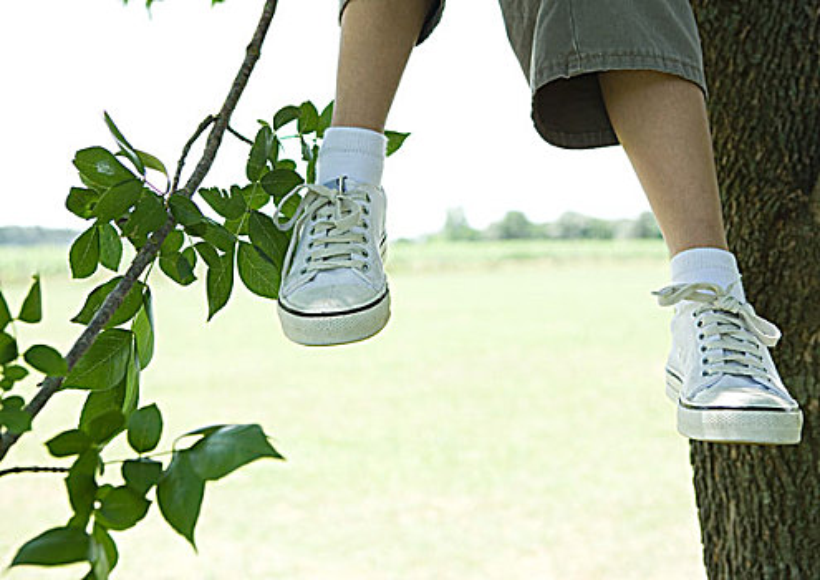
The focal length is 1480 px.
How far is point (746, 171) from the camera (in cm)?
161.9
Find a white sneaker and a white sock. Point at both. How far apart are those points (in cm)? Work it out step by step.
White sneaker: at (335, 264), depth ≈ 114.4 cm
White sock: at (708, 269), depth ≈ 118.2 cm
Difference in the image plane ≈ 29.5 cm
Depth difference = 118.2 − 114.4 = 3.8 cm
Straight-line distance = √(difference in the image plane² + depth difference²) = √(29.5² + 3.8²) = 29.7 cm
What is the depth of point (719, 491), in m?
1.617
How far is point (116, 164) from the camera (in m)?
1.005
